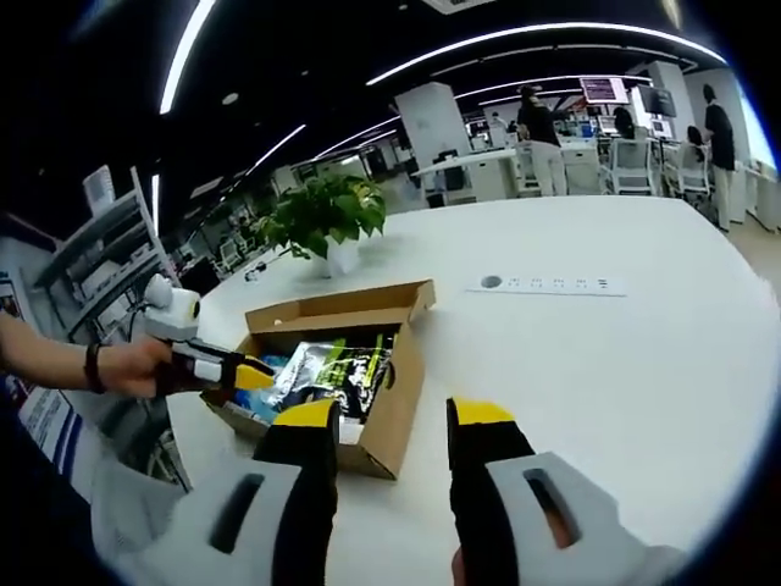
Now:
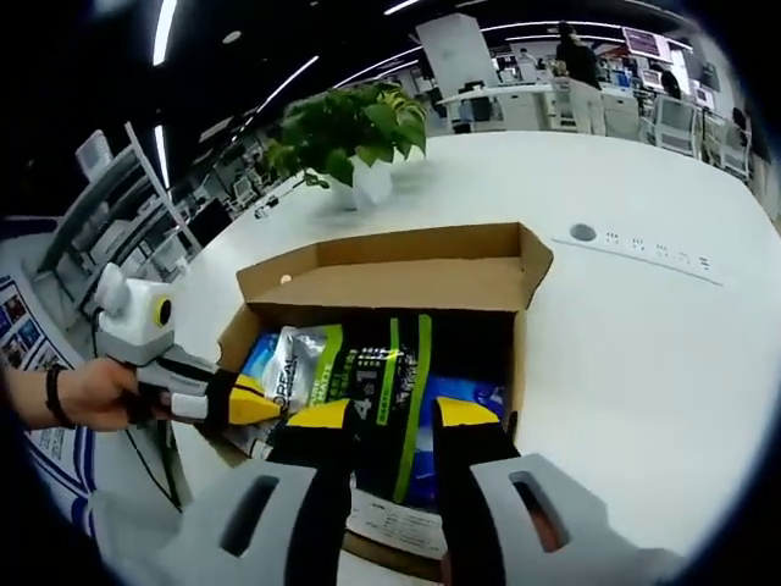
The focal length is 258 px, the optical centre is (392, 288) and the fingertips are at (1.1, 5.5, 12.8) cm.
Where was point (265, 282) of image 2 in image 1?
[264, 322]
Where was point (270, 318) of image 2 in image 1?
[267, 346]
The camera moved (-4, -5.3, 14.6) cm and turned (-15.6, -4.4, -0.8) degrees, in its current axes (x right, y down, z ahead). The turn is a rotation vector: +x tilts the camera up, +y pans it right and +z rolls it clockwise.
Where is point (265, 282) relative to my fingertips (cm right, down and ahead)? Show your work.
Match in image 1: (264, 322)
Lens distortion: too large to triangulate
Depth by eye ≈ 30.6 cm
Right of the camera ≈ -16.4 cm
Down from the camera ≈ -0.7 cm
Offset = (right, down, depth) - fingertips = (-16.4, -0.7, 30.6) - (1.1, 5.5, 12.8) = (-17.5, -6.2, 17.8) cm
Would the fingertips close on that exact spot? no
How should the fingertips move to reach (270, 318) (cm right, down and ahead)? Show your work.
Match in image 1: (267, 346)
Lens distortion: too large to triangulate
Depth by eye ≈ 27.4 cm
Right of the camera ≈ -14.1 cm
Down from the camera ≈ 3.4 cm
Offset = (right, down, depth) - fingertips = (-14.1, 3.4, 27.4) - (1.1, 5.5, 12.8) = (-15.2, -2.1, 14.6) cm
Would the fingertips close on that exact spot? no
